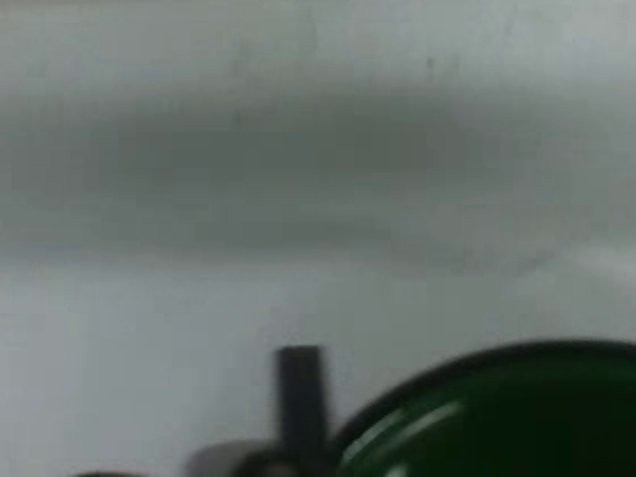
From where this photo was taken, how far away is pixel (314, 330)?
Depth: 0.372 m.

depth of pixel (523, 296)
0.365 m, roughly.

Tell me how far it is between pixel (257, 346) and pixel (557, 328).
About 0.080 m.

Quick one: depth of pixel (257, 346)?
0.373 m, roughly.

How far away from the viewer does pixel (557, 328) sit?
About 0.363 m from the camera.

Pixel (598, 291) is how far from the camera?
Pixel (598, 291) sits about 0.363 m away.

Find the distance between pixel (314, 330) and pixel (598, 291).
approx 0.076 m

